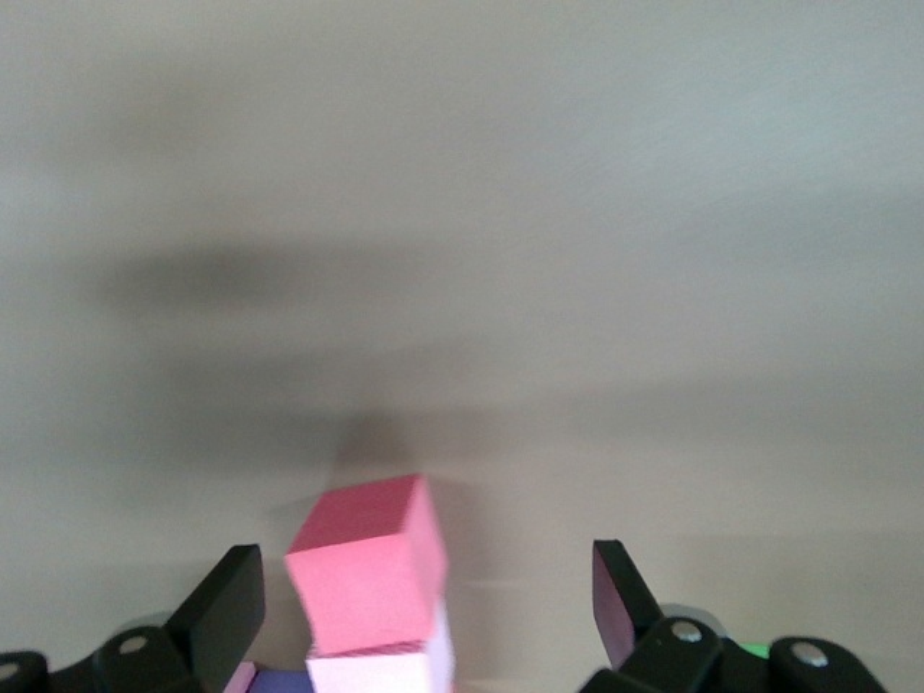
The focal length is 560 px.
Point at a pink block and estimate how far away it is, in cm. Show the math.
Pixel: (367, 555)
Edge pixels: (351, 486), (382, 645)
Apparent size = sqrt((382 - 351)^2 + (645 - 486)^2) = 162 px
Real size ≈ 8.1 cm
Distance from the camera = focal length * real size / apparent size = 560 * 8.1 / 162 = 28.0 cm
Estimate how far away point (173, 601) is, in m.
0.342
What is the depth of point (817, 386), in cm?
28.5
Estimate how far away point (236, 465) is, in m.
0.315
